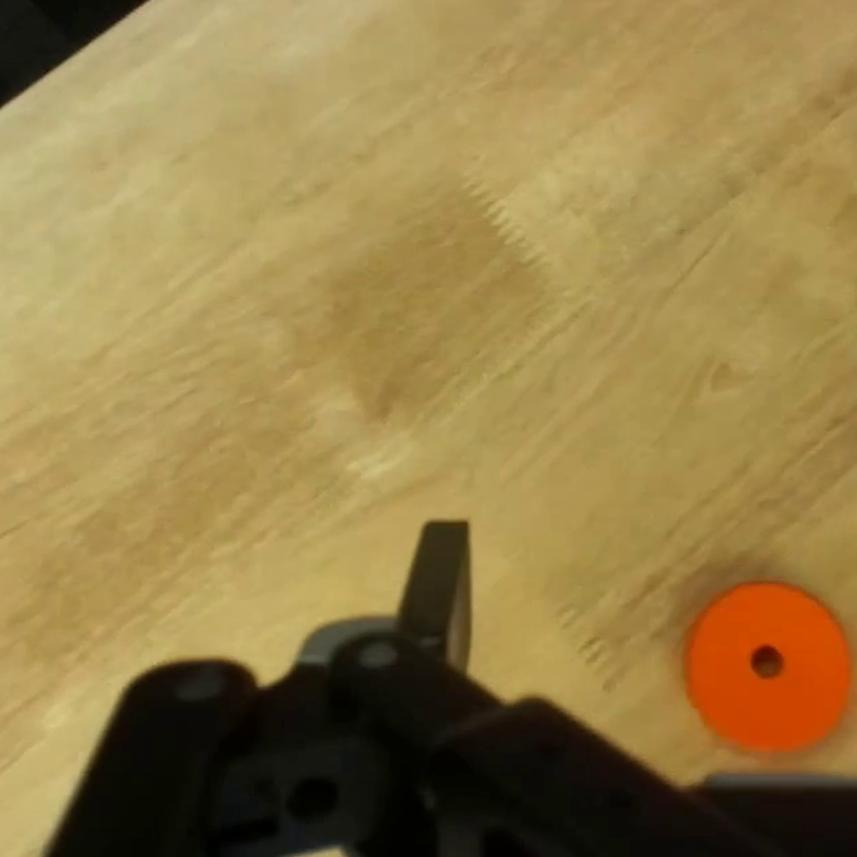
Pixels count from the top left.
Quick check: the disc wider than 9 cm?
nope
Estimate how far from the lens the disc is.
The disc sits about 22.2 cm away.
